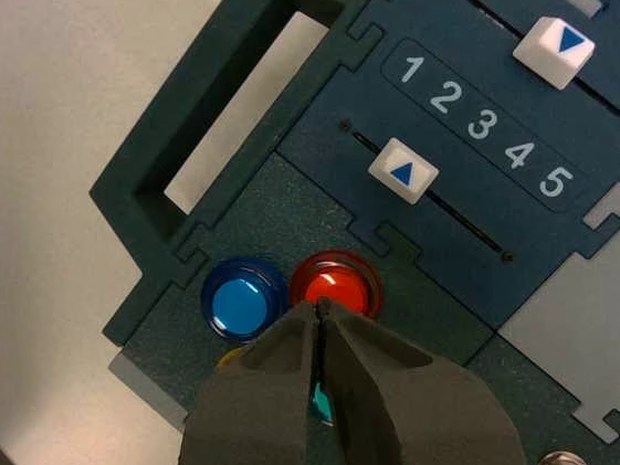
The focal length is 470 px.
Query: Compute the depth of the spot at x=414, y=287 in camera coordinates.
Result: 163 millimeters, roughly.
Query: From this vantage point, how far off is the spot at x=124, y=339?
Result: It's roughly 178 millimeters from the lens.
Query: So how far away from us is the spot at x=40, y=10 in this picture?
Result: It's roughly 265 millimeters from the lens.
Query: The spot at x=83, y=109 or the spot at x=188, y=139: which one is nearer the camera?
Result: The closer one is the spot at x=188, y=139.
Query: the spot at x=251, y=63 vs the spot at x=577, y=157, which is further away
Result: It would be the spot at x=251, y=63.
